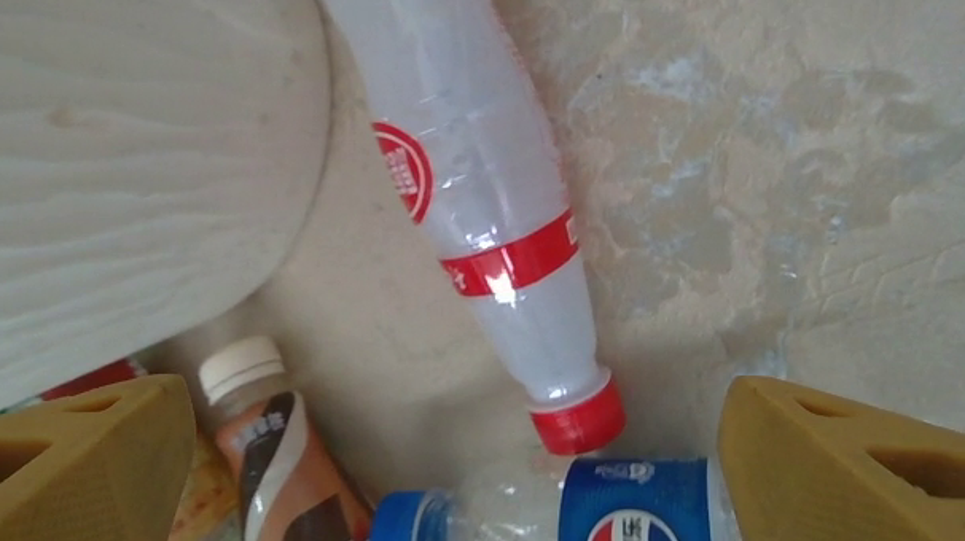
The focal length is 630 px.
What move in the gripper's own frame would carry the fingertips to the bottle near (x=461, y=128)? Round it.
right: 0 cm / up: 0 cm / forward: 11 cm
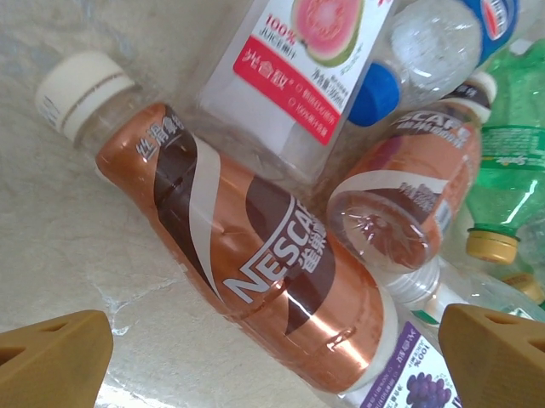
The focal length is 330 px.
What move in the gripper's own frame would carry the fingertips to the white cap near (x=88, y=78)? Round it.
left: 6 cm / up: 6 cm / forward: 4 cm
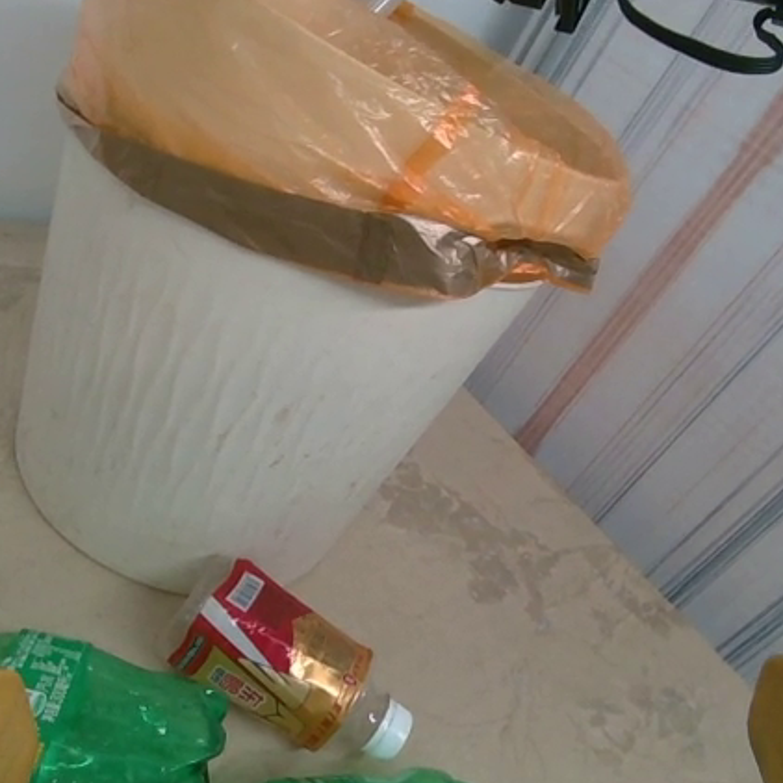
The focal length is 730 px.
What move in the gripper's own frame would carry the fingertips to the green bottle near (x=132, y=733)? Round it.
left: 10 cm / down: 17 cm / forward: 15 cm
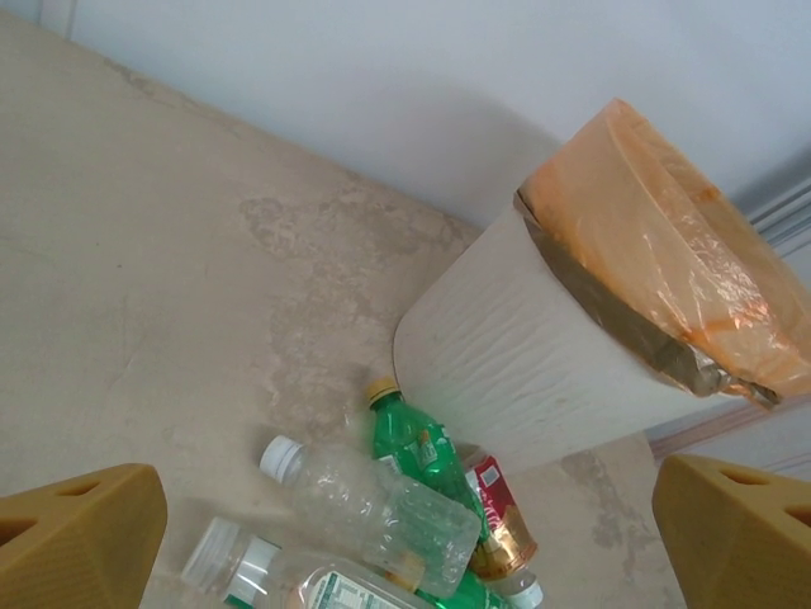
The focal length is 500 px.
What move in the gripper's own frame would carry the fingertips to the green-and-white label near (x=336, y=590)? Round it.
left: 4 cm / down: 22 cm / forward: 12 cm
